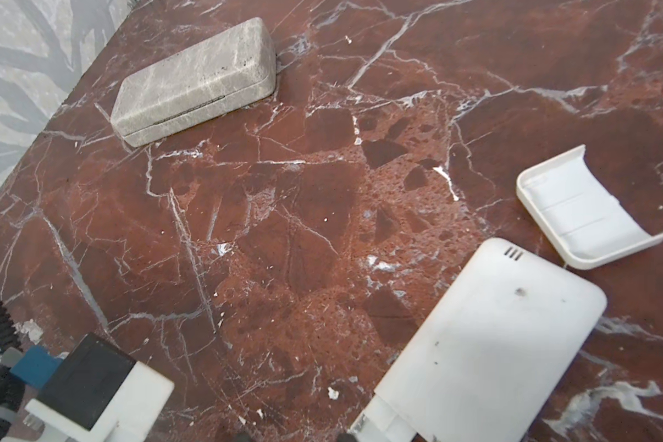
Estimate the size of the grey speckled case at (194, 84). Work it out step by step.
Physical size ~ 16.5 cm
Edge pixels: (111, 121), (274, 50)
Size in pixels = sqrt((274 - 111)**2 + (121 - 50)**2) = 178 px
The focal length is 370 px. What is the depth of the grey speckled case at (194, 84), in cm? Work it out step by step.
Depth = focal length * physical size / size in pixels = 370 * 16.5 / 178 = 34.3 cm
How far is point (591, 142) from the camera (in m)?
0.200
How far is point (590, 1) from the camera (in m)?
0.242
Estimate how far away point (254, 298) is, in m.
0.239
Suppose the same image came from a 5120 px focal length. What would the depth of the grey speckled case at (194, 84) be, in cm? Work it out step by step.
Depth = focal length * physical size / size in pixels = 5120 * 16.5 / 178 = 474.6 cm
